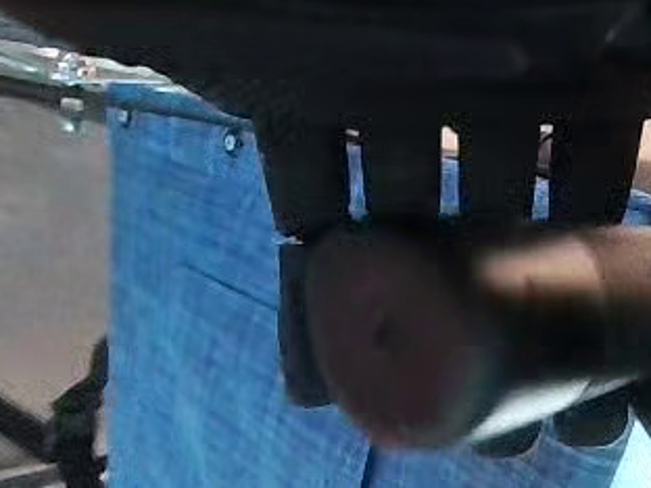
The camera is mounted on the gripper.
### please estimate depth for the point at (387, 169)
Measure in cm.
11.2cm

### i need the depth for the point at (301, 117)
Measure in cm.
8.5cm

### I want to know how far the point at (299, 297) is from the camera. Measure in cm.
11.8cm

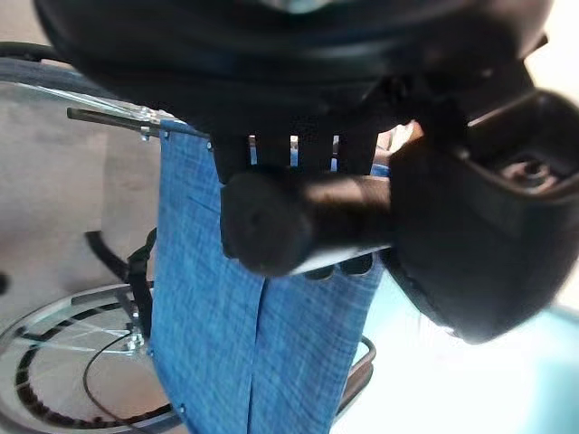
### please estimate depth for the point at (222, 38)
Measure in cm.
4.6cm

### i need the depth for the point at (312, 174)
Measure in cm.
8.8cm

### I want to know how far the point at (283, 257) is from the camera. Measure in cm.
8.1cm

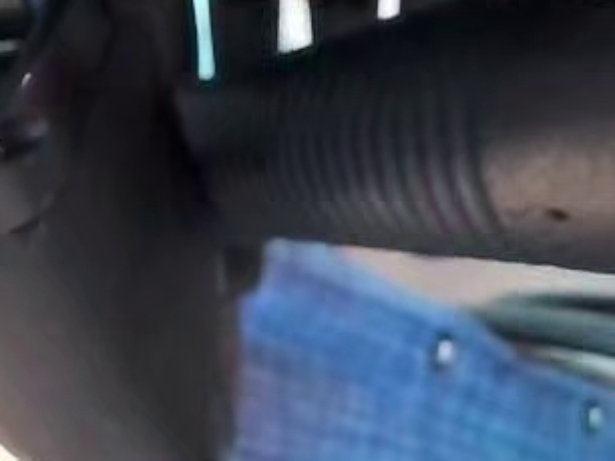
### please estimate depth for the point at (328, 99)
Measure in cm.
8.2cm

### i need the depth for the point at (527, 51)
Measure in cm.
7.1cm

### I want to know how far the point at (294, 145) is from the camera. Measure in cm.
8.4cm

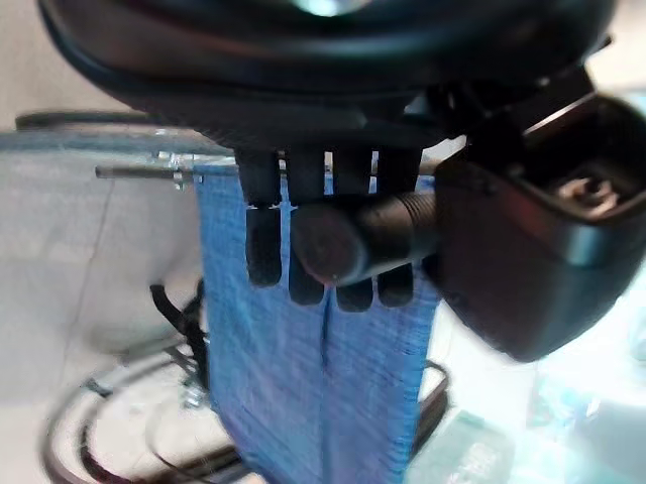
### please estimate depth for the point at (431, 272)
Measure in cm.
9.4cm

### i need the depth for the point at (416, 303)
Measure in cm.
22.3cm

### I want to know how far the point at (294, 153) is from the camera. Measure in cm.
10.3cm

